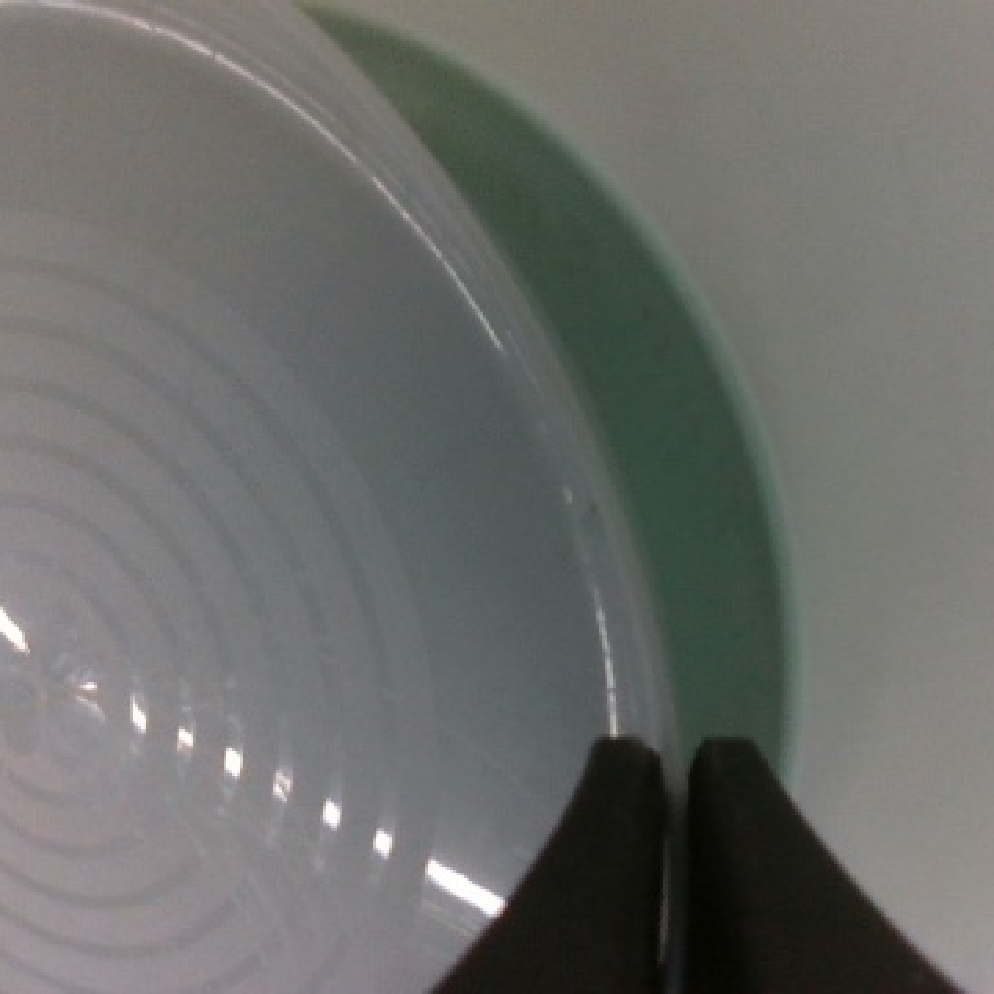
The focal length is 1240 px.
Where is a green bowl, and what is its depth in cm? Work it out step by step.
Pixel: (691, 470)
Edge pixels: (451, 62), (786, 713)
Span in pixels = √((786 - 451)² + (713 - 62)²) = 732 px
Real span ≈ 10.7 cm
Distance from the camera = focal length × real span / span in pixels = 1240 × 10.7 / 732 = 18.1 cm
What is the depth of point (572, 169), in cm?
18.0
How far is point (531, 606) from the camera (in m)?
0.147
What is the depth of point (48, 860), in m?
0.156
